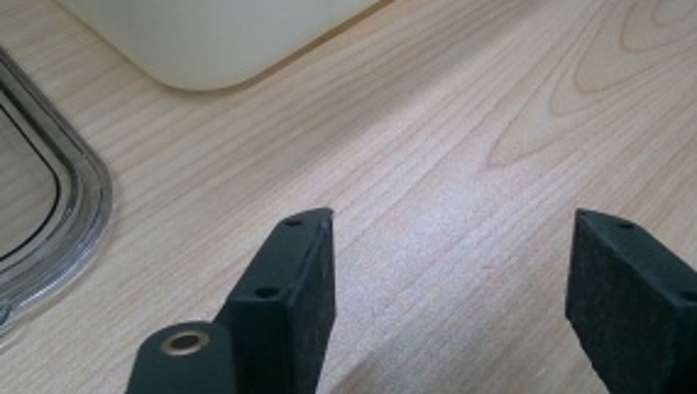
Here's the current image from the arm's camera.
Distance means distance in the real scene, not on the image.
[INFO] point column 490, row 380 distance from point column 250, row 99: 11.4 centimeters
[INFO] 3D dist point column 346, row 299 to point column 519, row 52: 10.9 centimeters
[INFO] camera range to point column 346, row 299: 12.7 centimeters
